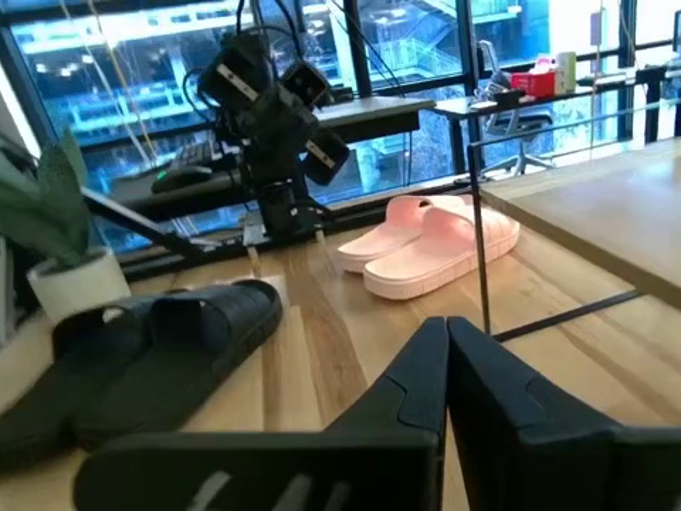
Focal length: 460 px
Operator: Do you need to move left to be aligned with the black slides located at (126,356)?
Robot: Yep
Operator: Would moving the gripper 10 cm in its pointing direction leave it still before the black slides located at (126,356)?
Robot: Yep
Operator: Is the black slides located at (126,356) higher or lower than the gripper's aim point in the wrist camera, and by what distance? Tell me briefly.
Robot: 18.3 cm down in the wrist view.
